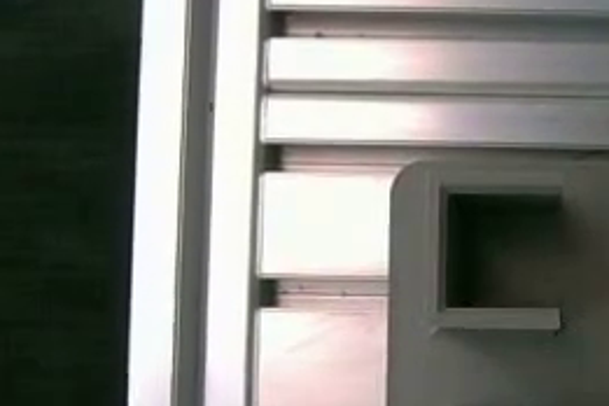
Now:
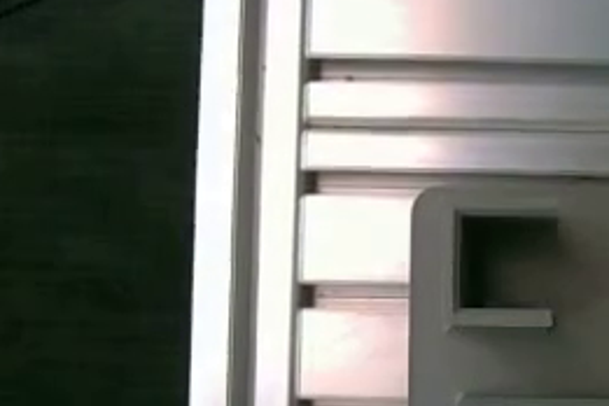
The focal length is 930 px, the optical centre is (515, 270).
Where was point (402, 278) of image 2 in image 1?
[380, 272]
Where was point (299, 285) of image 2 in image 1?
[258, 280]
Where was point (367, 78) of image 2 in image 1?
[339, 34]
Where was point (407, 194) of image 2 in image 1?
[386, 172]
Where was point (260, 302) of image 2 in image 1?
[210, 300]
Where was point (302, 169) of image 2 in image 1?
[262, 141]
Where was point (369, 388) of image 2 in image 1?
[341, 402]
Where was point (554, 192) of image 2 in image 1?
[559, 168]
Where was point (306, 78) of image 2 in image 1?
[267, 34]
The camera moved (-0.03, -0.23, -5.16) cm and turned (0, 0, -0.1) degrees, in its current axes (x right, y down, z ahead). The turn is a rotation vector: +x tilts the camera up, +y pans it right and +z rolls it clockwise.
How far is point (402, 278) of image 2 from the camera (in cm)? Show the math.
Same point in image 1: (380, 272)
Lens distortion: small
Without the rotation = (380, 272) rotated by (0, 0, 0.1) degrees = (380, 272)
Shift in x = 380 - 402 = -22 px
Pixels from centre = 380 - 515 = -135 px
Depth = (focal length * move right - pixels from centre * move ahead) / shift = (930 * (-0.03) - (-135) * (-5.16)) / (-22) = (-27.9 - 696.6) / (-22) = -724.5 / (-22) = 32.9 cm
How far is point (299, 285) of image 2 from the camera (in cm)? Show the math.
Same point in image 1: (258, 280)
Lens distortion: small
Without the rotation = (258, 280) rotated by (0, 0, 0.1) degrees = (258, 280)
Shift in x = 258 - 299 = -41 px
Pixels from centre = 258 - 515 = -257 px
Depth = (focal length * move right - pixels from centre * move ahead) / shift = (930 * (-0.03) - (-257) * (-5.16)) / (-41) = (-27.9 - 1326.12) / (-41) = -1354.02 / (-41) = 33.0 cm
